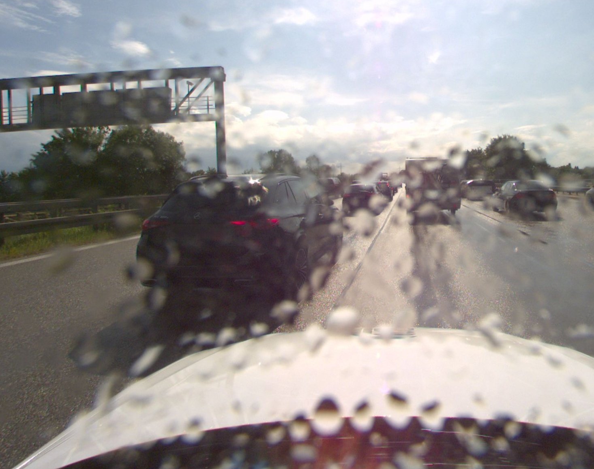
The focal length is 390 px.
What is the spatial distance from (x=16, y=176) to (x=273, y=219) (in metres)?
92.0

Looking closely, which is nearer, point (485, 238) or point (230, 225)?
point (230, 225)

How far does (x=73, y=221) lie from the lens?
12.1 meters

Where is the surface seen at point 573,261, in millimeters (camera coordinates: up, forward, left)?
(-531, 6276, -4906)

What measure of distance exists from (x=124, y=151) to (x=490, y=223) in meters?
46.9

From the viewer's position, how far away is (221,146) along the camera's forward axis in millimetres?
22514

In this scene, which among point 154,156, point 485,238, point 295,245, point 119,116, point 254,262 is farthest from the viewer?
point 154,156

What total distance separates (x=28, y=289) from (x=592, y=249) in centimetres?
988

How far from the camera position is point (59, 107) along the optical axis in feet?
85.6

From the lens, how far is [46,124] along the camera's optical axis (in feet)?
82.0

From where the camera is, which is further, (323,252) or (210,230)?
(323,252)

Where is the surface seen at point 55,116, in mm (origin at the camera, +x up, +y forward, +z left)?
(7055, 25888, 13791)

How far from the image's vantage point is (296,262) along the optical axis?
5220 mm

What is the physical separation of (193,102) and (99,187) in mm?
26274

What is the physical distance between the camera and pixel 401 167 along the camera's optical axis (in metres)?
14.8

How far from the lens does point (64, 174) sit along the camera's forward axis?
4556 cm

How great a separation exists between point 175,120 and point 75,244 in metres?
13.0

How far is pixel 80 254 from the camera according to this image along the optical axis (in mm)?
10199

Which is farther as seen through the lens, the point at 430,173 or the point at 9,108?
the point at 9,108

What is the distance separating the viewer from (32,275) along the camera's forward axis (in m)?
8.11

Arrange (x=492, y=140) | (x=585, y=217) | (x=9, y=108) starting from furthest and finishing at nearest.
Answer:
(x=492, y=140), (x=9, y=108), (x=585, y=217)

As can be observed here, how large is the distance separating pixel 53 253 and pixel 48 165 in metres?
38.5

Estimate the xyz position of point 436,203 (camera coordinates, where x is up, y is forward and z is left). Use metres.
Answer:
(1.13, 14.43, -5.43)
